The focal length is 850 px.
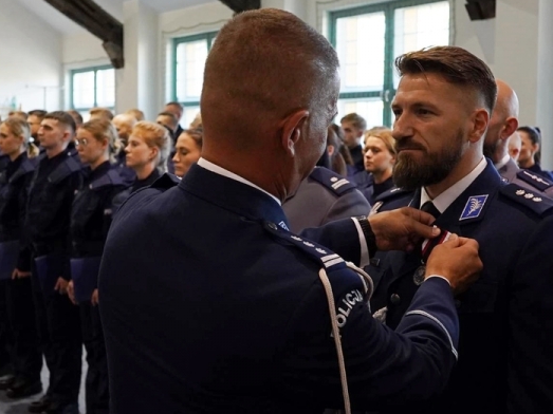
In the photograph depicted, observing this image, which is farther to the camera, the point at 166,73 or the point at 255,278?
the point at 166,73

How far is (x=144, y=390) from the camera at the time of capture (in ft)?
4.41

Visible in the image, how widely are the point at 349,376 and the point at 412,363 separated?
0.12m

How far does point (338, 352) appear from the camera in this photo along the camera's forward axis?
1.23m

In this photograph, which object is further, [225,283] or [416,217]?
[416,217]

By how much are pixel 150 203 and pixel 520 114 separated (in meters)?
6.07

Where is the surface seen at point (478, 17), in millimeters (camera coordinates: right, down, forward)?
(1778, -1671, 7539)

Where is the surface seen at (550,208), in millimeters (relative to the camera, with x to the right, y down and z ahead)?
(573, 4, 1782)

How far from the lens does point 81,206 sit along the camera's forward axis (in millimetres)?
4431

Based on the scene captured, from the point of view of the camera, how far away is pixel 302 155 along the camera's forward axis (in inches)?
53.5

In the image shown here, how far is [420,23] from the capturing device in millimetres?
8644

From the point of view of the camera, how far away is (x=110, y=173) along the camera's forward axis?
176 inches

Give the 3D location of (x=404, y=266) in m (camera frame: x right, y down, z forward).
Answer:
(0.28, 0.13, 1.87)

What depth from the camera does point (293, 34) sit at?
4.32 feet

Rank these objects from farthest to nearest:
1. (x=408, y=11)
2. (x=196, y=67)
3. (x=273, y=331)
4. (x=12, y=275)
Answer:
(x=196, y=67) > (x=408, y=11) > (x=12, y=275) > (x=273, y=331)

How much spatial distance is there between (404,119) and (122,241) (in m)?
0.80

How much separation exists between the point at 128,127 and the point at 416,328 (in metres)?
4.93

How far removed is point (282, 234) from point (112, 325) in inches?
13.1

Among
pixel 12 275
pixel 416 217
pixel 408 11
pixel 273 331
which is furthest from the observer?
pixel 408 11

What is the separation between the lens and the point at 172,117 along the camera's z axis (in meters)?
6.98

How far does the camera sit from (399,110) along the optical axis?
6.42 ft

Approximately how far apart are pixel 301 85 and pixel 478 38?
22.2 feet
